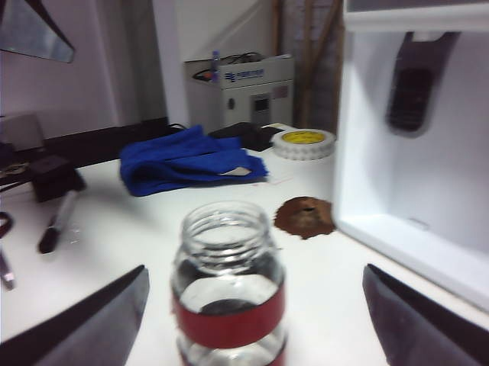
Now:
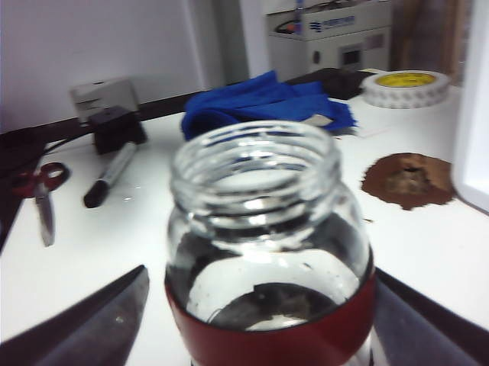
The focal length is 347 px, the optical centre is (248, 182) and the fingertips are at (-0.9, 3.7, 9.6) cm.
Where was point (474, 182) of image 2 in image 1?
[346, 218]
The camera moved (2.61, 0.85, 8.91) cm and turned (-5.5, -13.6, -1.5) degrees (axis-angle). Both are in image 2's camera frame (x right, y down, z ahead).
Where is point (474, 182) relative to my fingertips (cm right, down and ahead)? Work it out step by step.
Match in image 1: (346, 218)
Lens distortion: small
With the camera's turn undone = (346, 218) rotated by (5.5, 13.6, 1.5) degrees = (442, 190)
Shift in x = 442 - 474 = -32 px
Pixels from centre = 442 - 248 = 194 px
Depth = (focal length · move right - pixels from centre · move ahead) / shift = (347 · 2.61 - 194 · 8.91) / (-32) = (905.67 - 1728.54) / (-32) = -822.87 / (-32) = 25.7 cm
Right of the camera = (x - centre x) · depth / focal length = (474 - 248) · 25.7 / 347 = 16.7 cm
Down from the camera = (y - centre y) · depth / focal length = (182 - 182) · 25.7 / 347 = 0.0 cm
From the fingertips = (right, down, depth) - fingertips = (16.7, 0.0, 25.7) - (-0.9, 3.7, 9.6) = (17.6, -3.7, 16.1) cm
Would closing now pinch that exact spot? no
